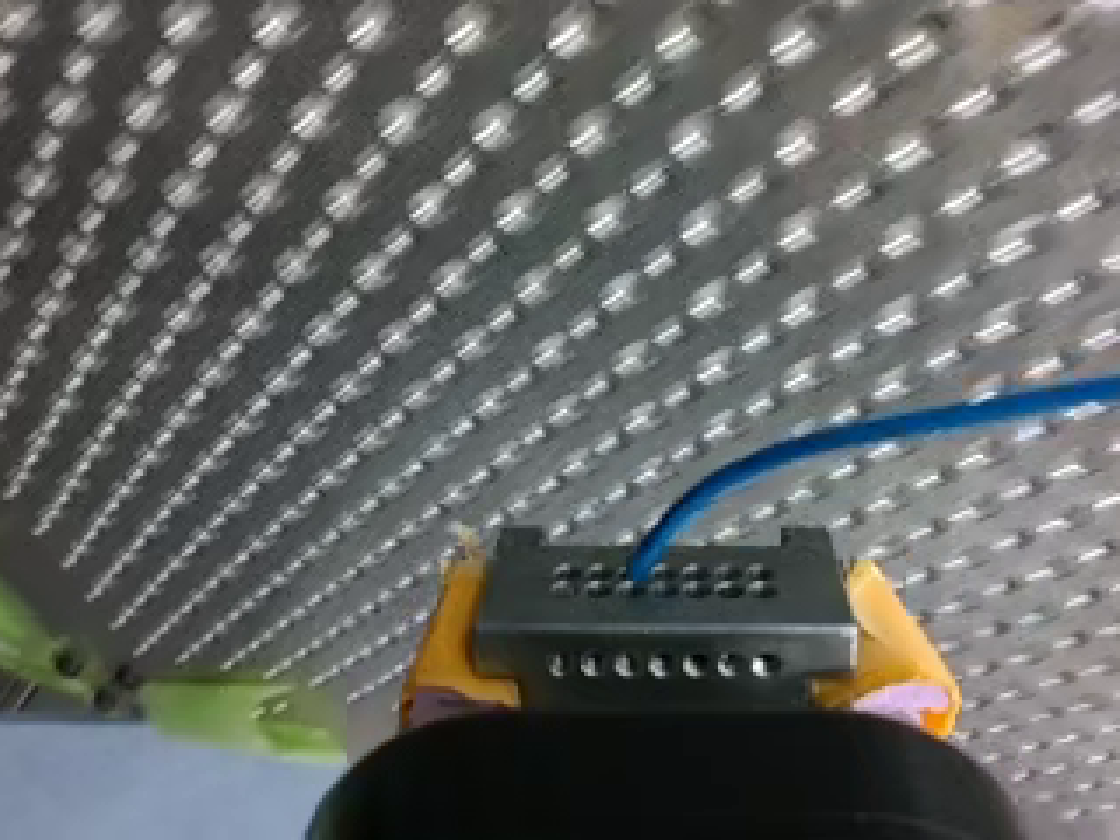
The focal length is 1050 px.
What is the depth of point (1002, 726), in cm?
32.5
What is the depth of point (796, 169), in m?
0.200
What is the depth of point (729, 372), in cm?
24.2
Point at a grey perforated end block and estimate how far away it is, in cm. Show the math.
Position in the image: (715, 638)
Endpoints: (481, 619), (852, 619)
Span in the image = 852 - 481 = 371 px
True span ≈ 3.9 cm
Distance from the camera = focal length * true span / span in the image = 1050 * 3.9 / 371 = 11.0 cm
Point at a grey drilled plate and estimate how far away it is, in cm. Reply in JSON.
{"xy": [376, 271], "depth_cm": 24.5}
